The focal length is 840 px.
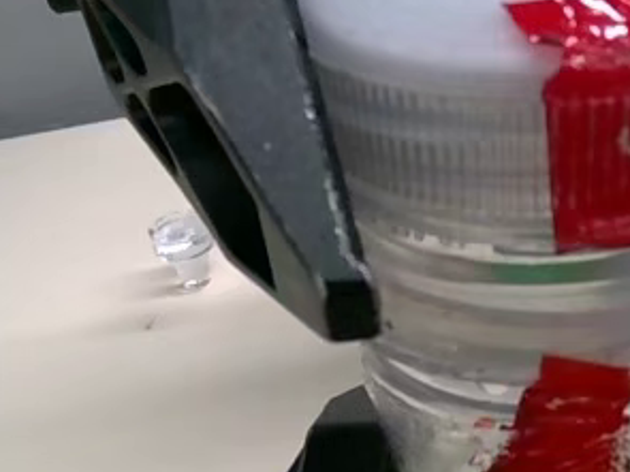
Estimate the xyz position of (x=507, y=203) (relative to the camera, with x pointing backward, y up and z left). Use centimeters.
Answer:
(-5.3, 0.2, -1.2)

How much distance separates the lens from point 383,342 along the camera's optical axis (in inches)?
2.39

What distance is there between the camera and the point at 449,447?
0.06 metres

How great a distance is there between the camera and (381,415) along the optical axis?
0.219 feet

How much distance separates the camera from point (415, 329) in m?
0.06

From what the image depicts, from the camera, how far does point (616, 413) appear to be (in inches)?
2.19

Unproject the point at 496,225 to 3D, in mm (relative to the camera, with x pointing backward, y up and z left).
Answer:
(-53, 1, -11)

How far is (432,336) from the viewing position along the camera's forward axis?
0.06 metres

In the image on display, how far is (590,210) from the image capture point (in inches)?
2.03

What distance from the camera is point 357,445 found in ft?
0.23

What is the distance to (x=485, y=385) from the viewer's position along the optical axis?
5.7 cm

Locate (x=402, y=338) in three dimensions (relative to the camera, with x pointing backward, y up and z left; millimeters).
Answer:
(-59, -7, -6)
